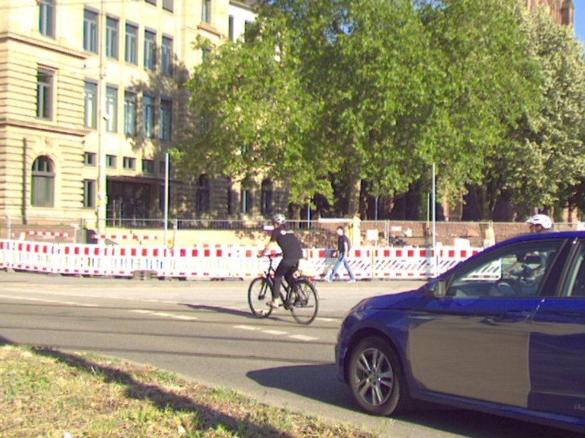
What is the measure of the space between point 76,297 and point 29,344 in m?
8.87

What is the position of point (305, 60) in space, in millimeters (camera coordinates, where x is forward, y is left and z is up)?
(41008, -721, 8208)

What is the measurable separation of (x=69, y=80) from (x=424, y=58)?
2161 centimetres

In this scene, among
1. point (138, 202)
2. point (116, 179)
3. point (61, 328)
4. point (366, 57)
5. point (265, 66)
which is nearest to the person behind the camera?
point (61, 328)

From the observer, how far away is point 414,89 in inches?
1314

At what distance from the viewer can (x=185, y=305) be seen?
1637cm

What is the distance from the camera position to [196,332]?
38.4ft

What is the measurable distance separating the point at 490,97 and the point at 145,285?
2217 centimetres

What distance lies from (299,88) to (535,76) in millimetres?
12171

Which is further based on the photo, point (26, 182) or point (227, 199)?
point (227, 199)

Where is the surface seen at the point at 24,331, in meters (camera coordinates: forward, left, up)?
(11.84, 4.00, -1.65)

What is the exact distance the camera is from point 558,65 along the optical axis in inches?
1689

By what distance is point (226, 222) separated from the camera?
61.6m

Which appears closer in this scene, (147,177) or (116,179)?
(116,179)

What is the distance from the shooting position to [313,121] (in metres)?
36.0

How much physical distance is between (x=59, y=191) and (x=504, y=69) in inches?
1001

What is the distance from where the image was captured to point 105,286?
22.5 metres

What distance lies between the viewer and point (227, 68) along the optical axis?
116 ft

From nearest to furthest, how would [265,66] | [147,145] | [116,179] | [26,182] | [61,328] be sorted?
[61,328], [265,66], [26,182], [116,179], [147,145]

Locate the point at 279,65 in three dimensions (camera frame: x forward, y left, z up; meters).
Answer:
(36.37, 0.55, 7.07)

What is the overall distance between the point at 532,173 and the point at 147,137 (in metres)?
25.5

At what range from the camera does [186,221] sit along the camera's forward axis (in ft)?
180

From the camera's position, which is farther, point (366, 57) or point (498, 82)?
point (498, 82)
